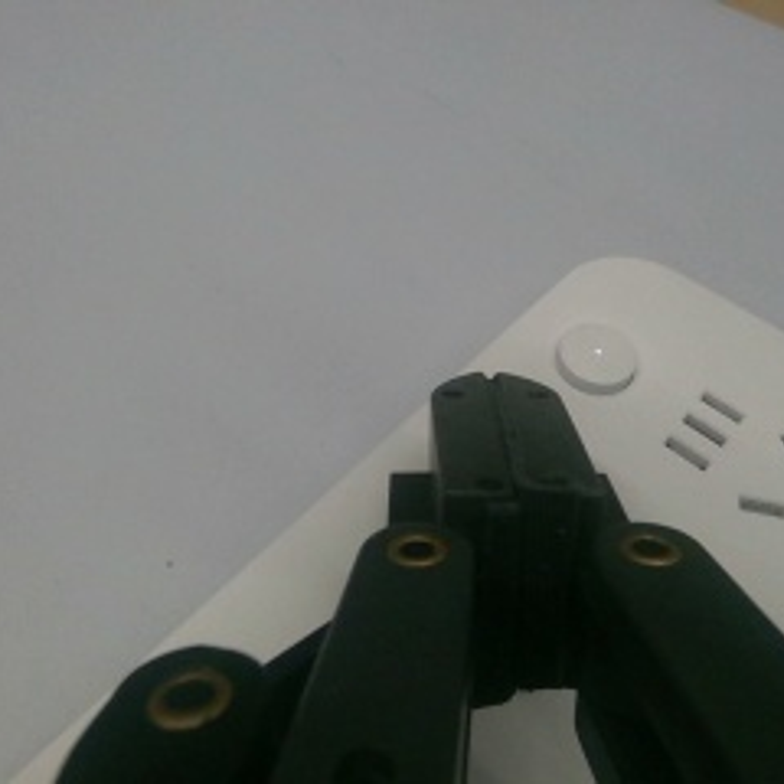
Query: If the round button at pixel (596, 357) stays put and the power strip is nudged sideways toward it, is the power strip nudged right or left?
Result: Left.
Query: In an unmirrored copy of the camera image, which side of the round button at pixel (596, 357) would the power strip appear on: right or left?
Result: Right.
